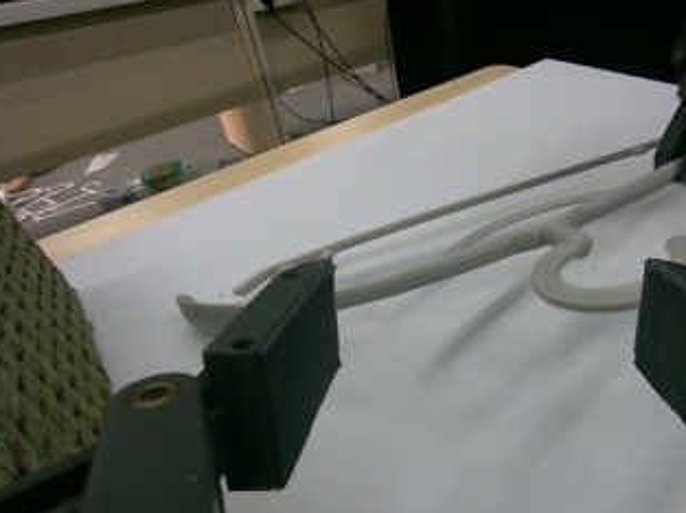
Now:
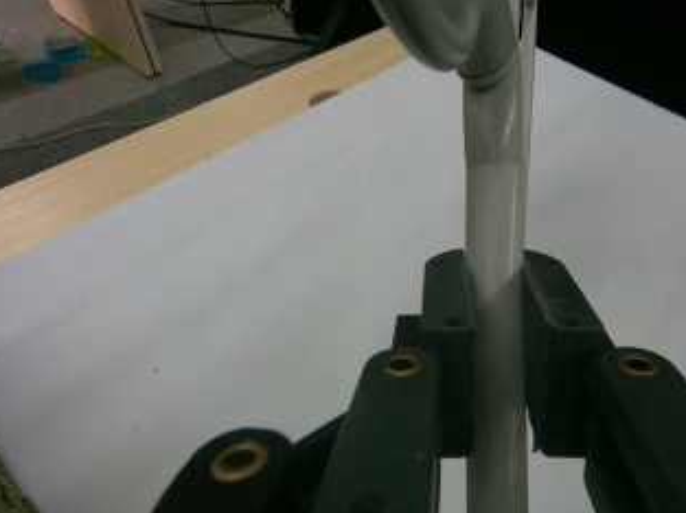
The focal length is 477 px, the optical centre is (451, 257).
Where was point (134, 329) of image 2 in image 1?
[213, 268]
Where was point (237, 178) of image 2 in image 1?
[316, 172]
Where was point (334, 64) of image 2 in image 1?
[412, 102]
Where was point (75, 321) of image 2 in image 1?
[172, 263]
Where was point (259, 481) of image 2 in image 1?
on the gripper
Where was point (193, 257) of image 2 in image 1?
[270, 222]
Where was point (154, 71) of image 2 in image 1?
hidden
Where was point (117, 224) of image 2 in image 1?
[218, 204]
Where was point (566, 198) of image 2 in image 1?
[621, 167]
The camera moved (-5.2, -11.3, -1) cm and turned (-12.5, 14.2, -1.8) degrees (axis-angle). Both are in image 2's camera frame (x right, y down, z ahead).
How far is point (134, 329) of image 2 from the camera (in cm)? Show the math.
Match in image 1: (213, 268)
Lens distortion: small
Without the rotation = (213, 268) rotated by (12.5, -14.2, 1.8) degrees = (33, 143)
Parallax in y = 143 − 329 = -186 px
Pixels from centre = 143 − 257 = -114 px
Depth = (focal length × move down − pixels from centre × move ahead) / parallax = (477 × (-11.3) − (-114) × (-1)) / (-186) = (-5390.1 − 114) / (-186) = -5504.1 / (-186) = 29.6 cm
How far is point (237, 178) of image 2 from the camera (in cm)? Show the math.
Match in image 1: (316, 172)
Lens distortion: small
Without the rotation = (316, 172) rotated by (12.5, -14.2, 1.8) degrees = (164, 33)
Parallax in y = 33 − 178 = -145 px
Pixels from centre = 33 − 257 = -224 px
Depth = (focal length × move down − pixels from centre × move ahead) / parallax = (477 × (-11.3) − (-224) × (-1)) / (-145) = (-5390.1 − 224) / (-145) = -5614.1 / (-145) = 38.7 cm
